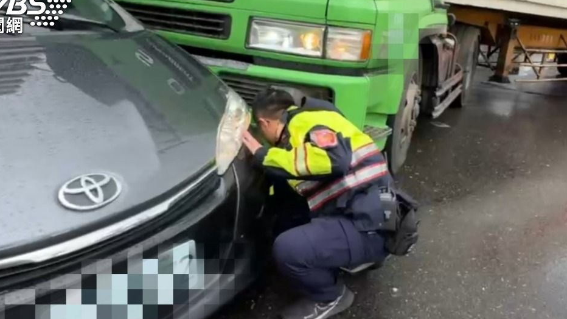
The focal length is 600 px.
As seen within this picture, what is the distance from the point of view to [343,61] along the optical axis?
3.10 meters

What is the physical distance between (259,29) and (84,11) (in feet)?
3.07

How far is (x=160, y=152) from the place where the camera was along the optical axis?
1.83 metres

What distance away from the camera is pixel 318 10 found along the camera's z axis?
3.05 metres

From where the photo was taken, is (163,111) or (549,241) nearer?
(163,111)

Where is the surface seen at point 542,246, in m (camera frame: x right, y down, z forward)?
(1.52, 0.51, 3.46)

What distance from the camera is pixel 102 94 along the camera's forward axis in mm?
1988

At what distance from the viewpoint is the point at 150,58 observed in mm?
2366

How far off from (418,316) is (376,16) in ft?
4.90

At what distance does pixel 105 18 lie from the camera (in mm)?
2602

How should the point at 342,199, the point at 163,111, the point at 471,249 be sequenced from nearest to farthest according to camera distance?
the point at 163,111 < the point at 342,199 < the point at 471,249

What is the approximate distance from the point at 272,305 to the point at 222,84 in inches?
38.7

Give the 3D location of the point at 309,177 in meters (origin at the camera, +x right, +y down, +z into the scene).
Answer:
(0.10, 0.07, 2.29)

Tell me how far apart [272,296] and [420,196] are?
1734mm

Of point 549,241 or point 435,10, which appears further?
point 435,10

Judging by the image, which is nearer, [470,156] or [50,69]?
[50,69]

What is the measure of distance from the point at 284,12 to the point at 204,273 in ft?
5.38

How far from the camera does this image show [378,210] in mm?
2397

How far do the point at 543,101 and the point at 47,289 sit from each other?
27.0ft

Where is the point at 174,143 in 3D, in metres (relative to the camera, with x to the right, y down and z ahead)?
(-0.34, -0.05, 1.90)

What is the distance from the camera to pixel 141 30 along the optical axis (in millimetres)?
2660

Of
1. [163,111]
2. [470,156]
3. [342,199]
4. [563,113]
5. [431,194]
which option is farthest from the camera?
[563,113]
